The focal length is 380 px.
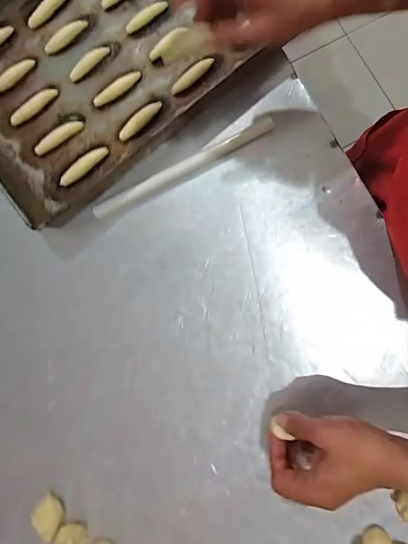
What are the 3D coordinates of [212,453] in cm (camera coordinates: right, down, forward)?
(2.0, 21.4, 58.4)

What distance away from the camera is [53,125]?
1.917ft

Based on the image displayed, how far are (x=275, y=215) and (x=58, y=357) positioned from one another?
35.4 centimetres

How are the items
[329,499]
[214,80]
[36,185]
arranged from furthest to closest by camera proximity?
[36,185] → [214,80] → [329,499]

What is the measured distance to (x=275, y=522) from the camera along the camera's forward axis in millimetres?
576

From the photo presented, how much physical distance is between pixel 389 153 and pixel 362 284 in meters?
0.189

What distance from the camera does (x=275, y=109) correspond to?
0.527m

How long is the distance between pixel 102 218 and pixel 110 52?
10.06 inches

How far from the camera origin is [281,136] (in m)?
0.531

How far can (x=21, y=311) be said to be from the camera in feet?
2.056

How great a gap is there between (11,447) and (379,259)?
551 millimetres

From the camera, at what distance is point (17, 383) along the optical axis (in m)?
0.642

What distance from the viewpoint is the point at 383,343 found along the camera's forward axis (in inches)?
21.13

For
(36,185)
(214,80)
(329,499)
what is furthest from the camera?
(36,185)

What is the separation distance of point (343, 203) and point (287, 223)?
0.283 feet

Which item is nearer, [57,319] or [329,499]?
[329,499]

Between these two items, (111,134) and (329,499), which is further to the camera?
(111,134)

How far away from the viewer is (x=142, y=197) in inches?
22.12

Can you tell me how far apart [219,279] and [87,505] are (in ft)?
1.030

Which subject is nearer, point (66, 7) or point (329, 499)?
point (329, 499)

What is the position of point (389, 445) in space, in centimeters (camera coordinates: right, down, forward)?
(19.7, 17.0, 43.7)

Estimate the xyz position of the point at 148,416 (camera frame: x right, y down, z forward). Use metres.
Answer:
(-0.062, 0.170, 0.599)

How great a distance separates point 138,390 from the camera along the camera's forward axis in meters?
0.597
